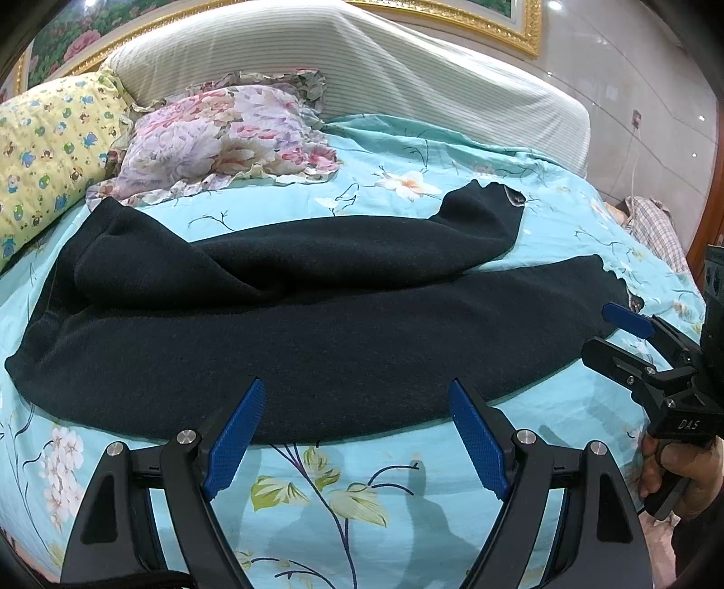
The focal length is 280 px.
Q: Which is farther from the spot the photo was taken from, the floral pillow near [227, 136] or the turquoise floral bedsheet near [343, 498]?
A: floral pillow
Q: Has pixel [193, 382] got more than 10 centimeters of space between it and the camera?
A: Yes.
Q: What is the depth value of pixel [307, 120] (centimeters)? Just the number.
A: 46.2
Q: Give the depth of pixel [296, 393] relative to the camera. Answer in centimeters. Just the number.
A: 15.2
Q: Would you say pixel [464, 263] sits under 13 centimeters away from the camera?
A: No.
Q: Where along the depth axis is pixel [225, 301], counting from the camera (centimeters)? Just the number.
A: 18.8
